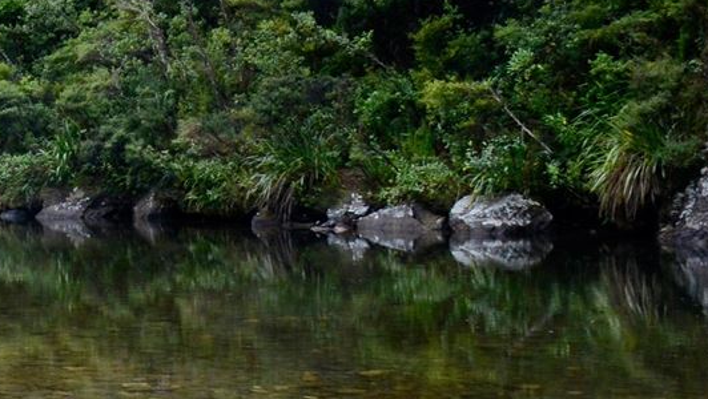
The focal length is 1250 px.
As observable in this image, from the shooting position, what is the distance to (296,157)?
22.6m

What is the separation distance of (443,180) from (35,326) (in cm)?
1093

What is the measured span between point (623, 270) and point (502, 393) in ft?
25.4

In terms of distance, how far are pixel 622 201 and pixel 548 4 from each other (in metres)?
3.87

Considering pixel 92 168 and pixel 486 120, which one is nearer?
pixel 486 120

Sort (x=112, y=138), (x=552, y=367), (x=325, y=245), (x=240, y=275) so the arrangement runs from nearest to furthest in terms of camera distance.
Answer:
1. (x=552, y=367)
2. (x=240, y=275)
3. (x=325, y=245)
4. (x=112, y=138)

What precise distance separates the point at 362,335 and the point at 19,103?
17.1m

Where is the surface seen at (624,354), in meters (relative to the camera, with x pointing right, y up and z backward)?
(2.09, -1.20, -9.83)

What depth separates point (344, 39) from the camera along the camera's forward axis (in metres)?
22.6

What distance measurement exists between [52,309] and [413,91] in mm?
11433

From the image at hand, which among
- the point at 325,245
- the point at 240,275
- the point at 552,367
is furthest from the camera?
the point at 325,245

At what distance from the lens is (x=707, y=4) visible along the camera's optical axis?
62.8ft

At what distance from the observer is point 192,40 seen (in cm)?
2505

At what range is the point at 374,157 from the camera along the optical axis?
72.8 ft

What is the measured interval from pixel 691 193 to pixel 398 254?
14.4 feet

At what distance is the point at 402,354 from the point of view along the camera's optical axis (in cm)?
983

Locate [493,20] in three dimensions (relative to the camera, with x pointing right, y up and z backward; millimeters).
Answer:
(2566, 3317, -23622)

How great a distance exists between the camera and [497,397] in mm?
8179

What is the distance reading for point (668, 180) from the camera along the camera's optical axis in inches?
747

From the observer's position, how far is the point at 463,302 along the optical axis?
12.9 meters

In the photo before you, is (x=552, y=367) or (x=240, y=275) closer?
(x=552, y=367)

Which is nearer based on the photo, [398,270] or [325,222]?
[398,270]

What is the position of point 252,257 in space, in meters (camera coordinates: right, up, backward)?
(-1.47, -0.83, -17.94)
